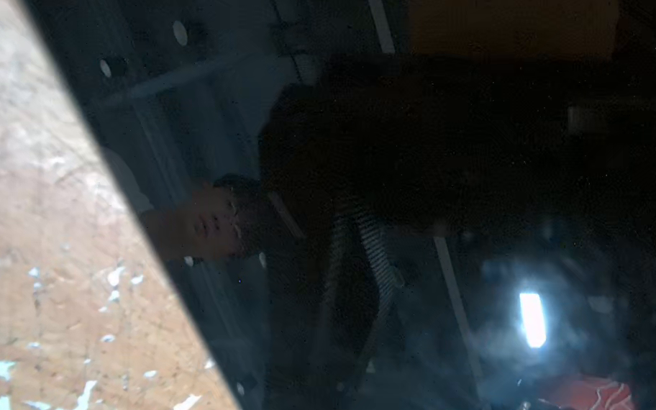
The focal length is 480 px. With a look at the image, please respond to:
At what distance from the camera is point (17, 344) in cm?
14.4

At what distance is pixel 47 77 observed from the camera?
0.342 ft

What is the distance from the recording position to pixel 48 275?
13.2 cm

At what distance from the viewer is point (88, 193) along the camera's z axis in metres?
0.12

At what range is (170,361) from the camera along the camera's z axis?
0.16m

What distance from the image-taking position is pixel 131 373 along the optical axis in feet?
0.53
